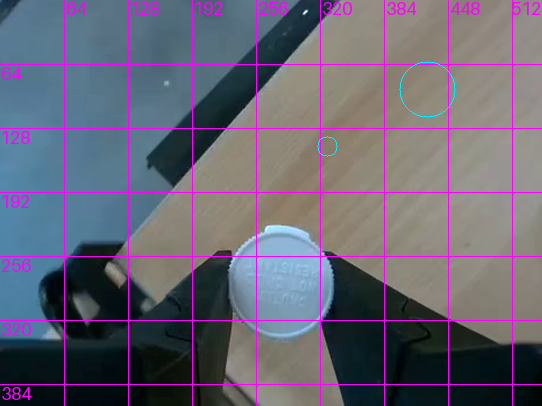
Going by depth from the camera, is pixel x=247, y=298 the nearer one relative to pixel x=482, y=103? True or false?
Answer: True.
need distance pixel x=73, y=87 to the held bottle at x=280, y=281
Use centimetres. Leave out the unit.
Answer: 144
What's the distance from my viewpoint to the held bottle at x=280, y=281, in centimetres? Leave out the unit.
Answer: 9
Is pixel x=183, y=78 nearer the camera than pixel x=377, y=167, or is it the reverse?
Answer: pixel x=377, y=167
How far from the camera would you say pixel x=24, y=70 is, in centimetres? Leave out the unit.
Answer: 129
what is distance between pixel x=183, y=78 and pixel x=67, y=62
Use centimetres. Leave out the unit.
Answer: 45
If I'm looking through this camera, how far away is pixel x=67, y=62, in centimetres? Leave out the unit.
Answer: 128
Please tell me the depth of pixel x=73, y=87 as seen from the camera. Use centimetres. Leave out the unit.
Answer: 127
